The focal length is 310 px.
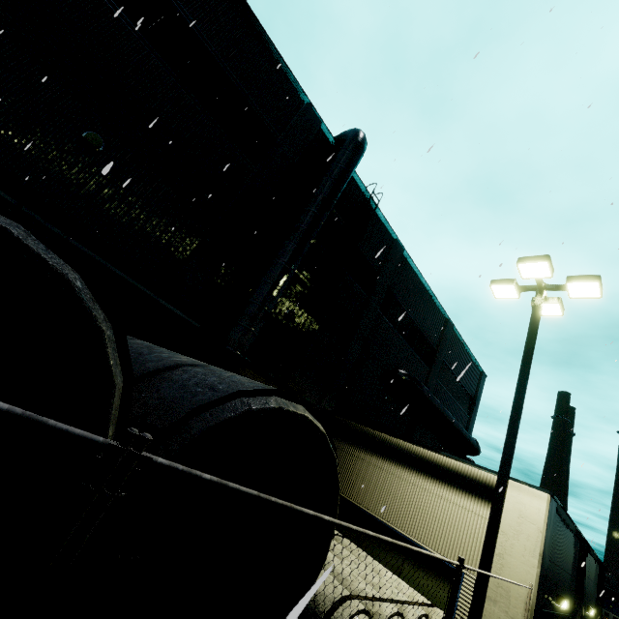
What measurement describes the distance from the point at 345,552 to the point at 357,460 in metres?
4.34

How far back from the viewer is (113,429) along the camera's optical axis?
1672mm

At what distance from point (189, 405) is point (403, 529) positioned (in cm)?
976

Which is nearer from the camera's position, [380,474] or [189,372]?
[189,372]

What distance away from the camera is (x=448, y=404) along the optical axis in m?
22.1

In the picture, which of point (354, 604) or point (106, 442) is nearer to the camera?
point (106, 442)

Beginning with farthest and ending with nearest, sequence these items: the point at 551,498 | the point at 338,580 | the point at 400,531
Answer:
1. the point at 400,531
2. the point at 551,498
3. the point at 338,580

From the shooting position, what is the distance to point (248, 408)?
2.14m

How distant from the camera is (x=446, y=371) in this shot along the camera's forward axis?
72.6 ft

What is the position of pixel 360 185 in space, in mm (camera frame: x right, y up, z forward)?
(2476, 6061, 15094)

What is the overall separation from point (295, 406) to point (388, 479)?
370 inches

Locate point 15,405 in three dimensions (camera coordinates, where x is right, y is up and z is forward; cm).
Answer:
(-336, -110, 354)

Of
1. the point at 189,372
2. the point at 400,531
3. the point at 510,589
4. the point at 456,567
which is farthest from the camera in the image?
the point at 400,531

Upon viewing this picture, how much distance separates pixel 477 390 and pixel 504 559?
20.3 meters

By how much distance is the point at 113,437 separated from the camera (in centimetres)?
169

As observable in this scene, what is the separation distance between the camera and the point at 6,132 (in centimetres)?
699

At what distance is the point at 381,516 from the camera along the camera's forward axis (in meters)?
9.61

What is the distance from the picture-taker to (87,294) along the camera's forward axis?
158 cm

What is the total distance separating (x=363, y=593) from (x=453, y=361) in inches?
779

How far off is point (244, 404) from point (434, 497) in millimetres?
9346

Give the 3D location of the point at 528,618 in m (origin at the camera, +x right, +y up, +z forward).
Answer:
(4.62, -6.51, 6.52)

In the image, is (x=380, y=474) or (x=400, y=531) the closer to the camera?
(x=400, y=531)

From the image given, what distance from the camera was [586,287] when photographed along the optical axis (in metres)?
7.83
